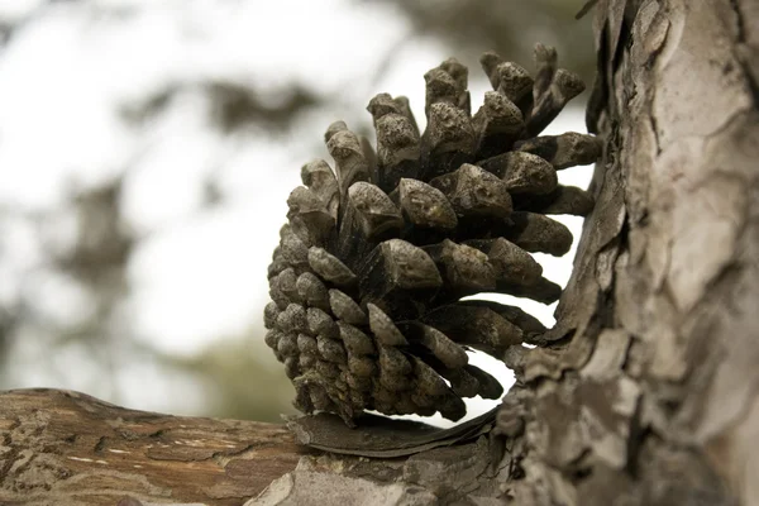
the brown pine cone near 424,242 length estimate: 3.1 inches.
width of the brown pine cone near 424,242 in scene: 2.1 inches.
estimated depth of the brown pine cone near 424,242: 8.1 inches.
